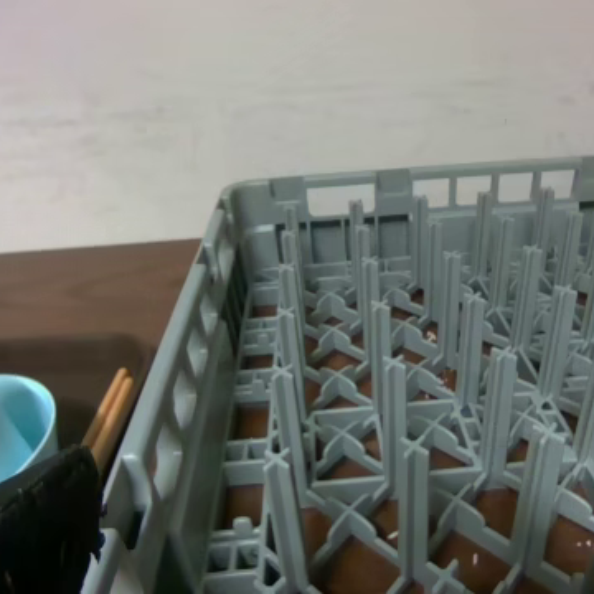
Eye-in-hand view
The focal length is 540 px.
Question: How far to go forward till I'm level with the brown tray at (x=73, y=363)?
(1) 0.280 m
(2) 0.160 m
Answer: (1)

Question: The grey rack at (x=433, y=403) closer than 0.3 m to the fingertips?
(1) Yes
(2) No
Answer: (1)

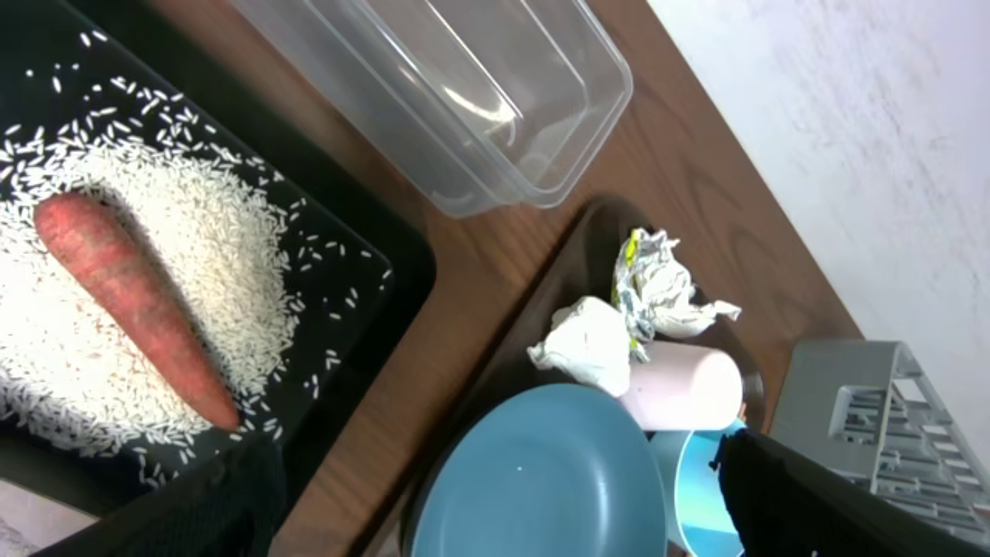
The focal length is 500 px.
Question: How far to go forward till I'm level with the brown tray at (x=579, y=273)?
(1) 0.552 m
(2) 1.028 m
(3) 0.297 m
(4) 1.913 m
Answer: (3)

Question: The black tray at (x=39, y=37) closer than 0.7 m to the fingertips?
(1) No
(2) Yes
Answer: (2)

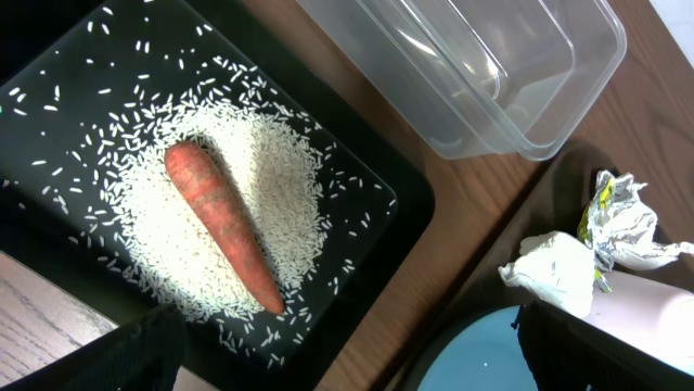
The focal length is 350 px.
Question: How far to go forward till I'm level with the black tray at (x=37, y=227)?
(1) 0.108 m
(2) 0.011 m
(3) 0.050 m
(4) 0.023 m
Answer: (1)

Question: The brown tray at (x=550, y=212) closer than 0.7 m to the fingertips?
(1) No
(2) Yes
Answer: (2)

